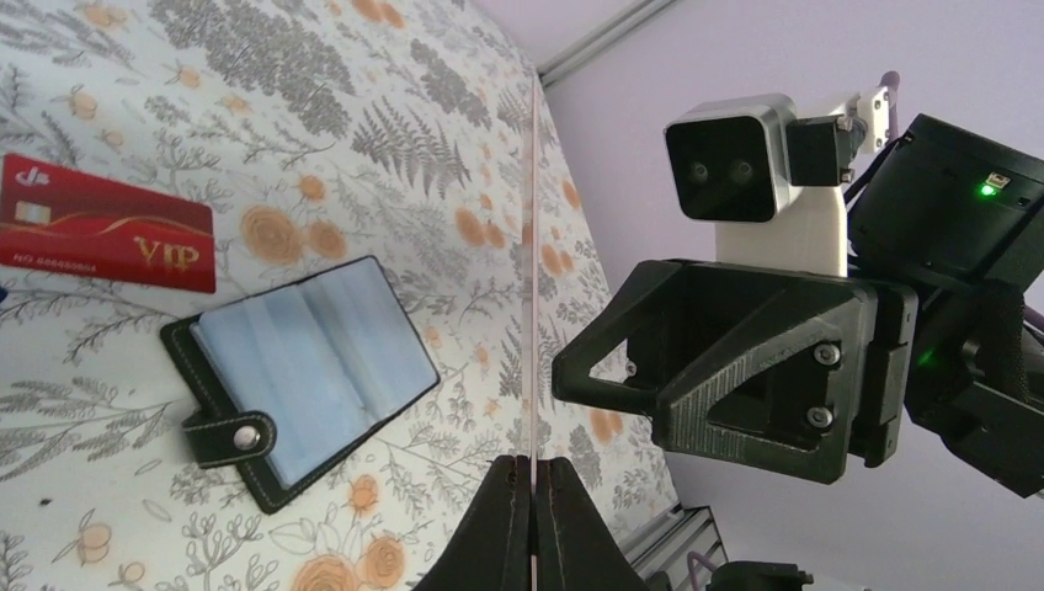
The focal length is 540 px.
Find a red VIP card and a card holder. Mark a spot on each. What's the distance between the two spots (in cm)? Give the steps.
Red VIP card: pixel (106, 228), depth ≈ 24.7 cm
Card holder: pixel (301, 376), depth ≈ 28.8 cm
Gap across the image ≈ 10.6 cm
Depth gap = 28.8 − 24.7 = 4.1 cm
Total distance = √(gap across the image² + depth gap²) = √(10.6² + 4.1²) = 11.4 cm
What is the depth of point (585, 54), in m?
0.87
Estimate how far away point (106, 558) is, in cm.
20.3
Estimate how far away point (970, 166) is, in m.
0.21
